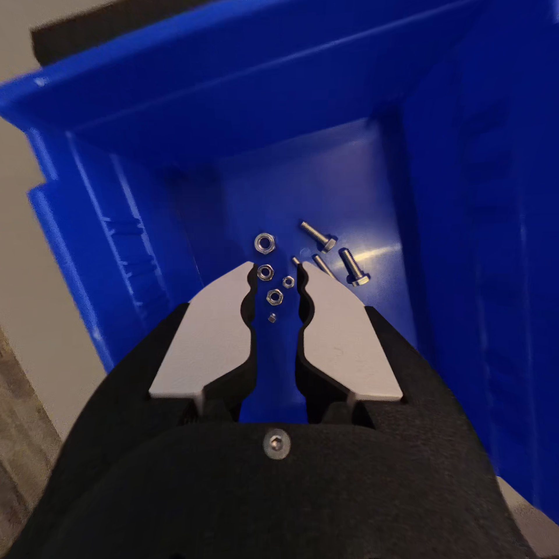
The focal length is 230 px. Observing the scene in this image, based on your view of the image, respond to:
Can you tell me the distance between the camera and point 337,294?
0.10 metres

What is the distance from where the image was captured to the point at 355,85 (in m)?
0.13

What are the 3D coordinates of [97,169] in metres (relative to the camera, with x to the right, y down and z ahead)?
(-0.095, -0.057, 0.122)

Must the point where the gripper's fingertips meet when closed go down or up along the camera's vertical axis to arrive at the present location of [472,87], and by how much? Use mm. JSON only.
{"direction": "up", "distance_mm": 88}

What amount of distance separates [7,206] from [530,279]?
1.195ft

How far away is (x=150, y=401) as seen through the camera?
0.06 m

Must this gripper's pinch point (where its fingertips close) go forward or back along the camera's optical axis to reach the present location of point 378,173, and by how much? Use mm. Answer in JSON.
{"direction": "forward", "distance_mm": 37}

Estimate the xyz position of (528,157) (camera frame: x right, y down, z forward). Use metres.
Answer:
(0.110, -0.054, 0.103)

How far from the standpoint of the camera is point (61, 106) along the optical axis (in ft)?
0.31

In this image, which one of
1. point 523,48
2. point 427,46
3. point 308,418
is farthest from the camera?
point 308,418

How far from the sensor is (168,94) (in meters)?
0.10

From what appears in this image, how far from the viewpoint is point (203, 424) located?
0.174 feet

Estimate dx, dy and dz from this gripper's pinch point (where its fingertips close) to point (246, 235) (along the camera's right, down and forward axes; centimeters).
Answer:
(-2.7, -2.8, 4.9)

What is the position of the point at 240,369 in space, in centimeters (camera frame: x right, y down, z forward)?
(-1.1, 2.7, 6.9)

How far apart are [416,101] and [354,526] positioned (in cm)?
20.9

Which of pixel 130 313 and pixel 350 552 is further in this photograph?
pixel 130 313

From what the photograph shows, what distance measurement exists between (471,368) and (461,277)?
0.228 feet

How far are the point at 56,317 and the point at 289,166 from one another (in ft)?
0.80

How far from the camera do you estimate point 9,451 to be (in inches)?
45.91

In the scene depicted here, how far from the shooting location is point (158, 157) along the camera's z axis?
5.99 inches

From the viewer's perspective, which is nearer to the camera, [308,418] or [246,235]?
[246,235]

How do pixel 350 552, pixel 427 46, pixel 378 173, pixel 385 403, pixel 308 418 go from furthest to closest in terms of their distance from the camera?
1. pixel 308 418
2. pixel 378 173
3. pixel 427 46
4. pixel 385 403
5. pixel 350 552

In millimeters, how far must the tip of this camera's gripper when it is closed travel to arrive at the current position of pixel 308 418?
165

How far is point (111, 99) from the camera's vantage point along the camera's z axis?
0.323ft

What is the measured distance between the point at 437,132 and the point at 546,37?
58 millimetres

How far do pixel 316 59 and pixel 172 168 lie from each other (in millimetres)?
118
